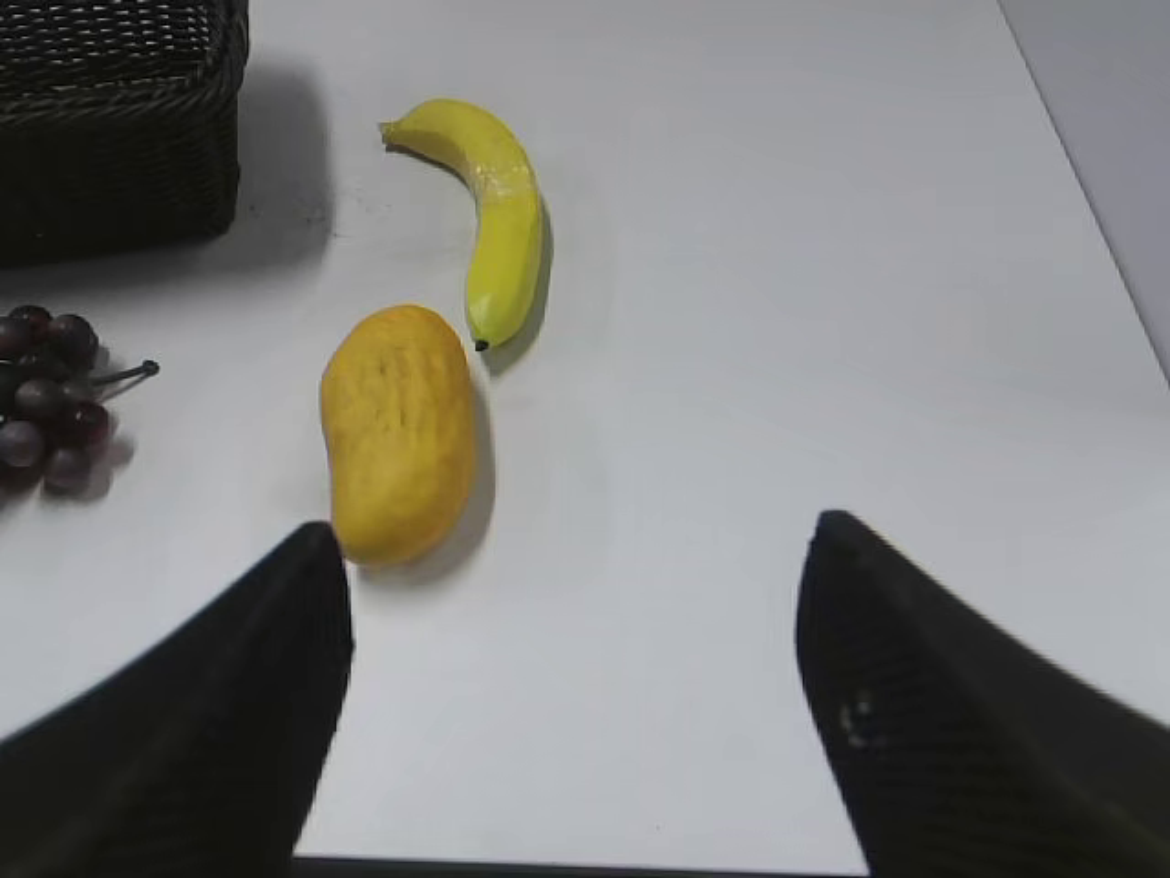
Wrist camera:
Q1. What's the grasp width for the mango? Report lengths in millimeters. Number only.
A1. 57

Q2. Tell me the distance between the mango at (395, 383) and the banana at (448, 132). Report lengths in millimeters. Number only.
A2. 191

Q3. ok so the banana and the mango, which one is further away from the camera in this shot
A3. banana

